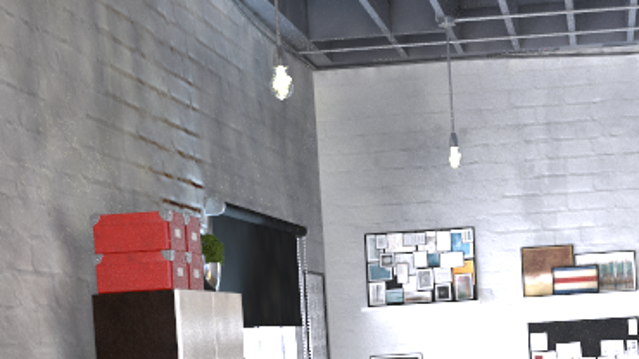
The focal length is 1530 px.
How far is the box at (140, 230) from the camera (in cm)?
512.8
